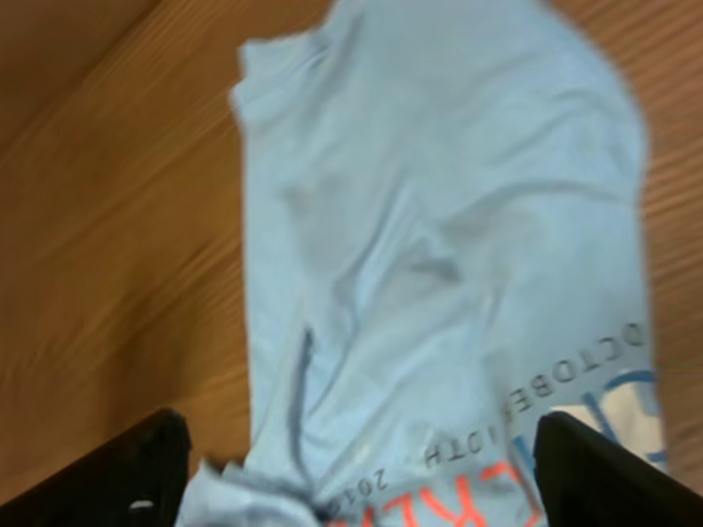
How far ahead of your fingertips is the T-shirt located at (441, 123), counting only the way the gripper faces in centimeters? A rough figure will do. 31 cm
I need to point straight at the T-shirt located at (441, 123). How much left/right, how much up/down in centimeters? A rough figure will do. right: 6 cm, up: 2 cm
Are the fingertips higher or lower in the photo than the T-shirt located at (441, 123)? lower
